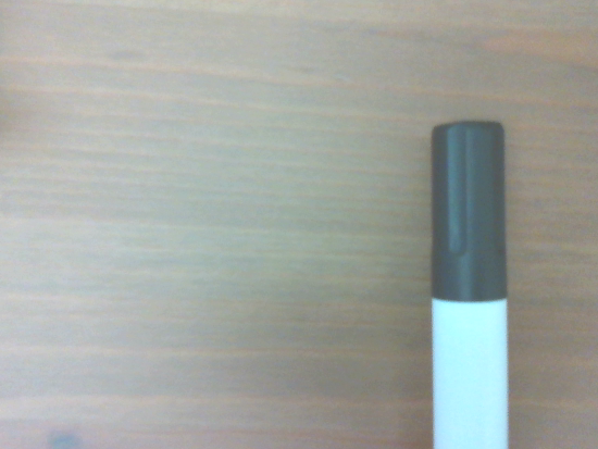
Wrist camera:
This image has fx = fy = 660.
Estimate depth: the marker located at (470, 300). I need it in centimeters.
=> 14.2 cm.
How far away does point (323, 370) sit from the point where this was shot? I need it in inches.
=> 6.4 in.
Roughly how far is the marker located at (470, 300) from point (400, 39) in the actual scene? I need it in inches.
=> 2.4 in.
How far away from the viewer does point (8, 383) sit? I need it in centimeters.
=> 16.4 cm.
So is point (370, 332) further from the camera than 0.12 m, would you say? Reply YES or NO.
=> YES.
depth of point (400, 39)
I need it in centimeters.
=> 15.4 cm.
